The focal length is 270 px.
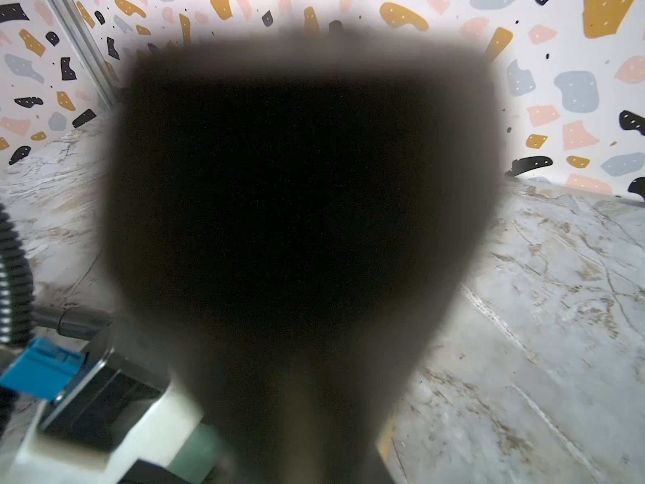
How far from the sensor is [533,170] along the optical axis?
42.1cm

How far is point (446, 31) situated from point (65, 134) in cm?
77.6

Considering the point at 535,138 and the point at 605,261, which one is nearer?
the point at 605,261

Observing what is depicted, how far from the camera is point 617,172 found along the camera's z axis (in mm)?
384

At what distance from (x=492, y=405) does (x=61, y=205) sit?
1.947ft

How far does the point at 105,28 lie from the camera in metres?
0.536

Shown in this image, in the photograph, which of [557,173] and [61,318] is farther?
[557,173]

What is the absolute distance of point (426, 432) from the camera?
8.55 inches

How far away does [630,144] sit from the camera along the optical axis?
36.0cm

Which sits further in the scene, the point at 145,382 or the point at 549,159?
the point at 549,159

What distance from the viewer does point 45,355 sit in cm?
8.4

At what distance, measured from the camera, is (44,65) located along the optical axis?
0.524 m

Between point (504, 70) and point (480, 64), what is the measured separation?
3.0 cm

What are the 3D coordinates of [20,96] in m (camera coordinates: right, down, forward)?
(-0.594, -0.266, 0.505)

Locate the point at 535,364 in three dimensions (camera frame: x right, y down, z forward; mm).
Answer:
(187, 100, 248)

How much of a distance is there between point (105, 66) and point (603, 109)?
0.910 m

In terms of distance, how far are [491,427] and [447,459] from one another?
4.3 cm

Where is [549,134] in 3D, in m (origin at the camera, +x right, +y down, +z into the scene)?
(0.311, -0.137, 0.385)

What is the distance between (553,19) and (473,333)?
0.337 m

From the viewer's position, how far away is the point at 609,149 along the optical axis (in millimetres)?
371

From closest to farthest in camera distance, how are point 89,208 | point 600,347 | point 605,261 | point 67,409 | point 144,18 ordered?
1. point 67,409
2. point 600,347
3. point 605,261
4. point 89,208
5. point 144,18

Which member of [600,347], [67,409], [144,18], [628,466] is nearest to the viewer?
[67,409]

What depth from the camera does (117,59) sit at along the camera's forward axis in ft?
1.895
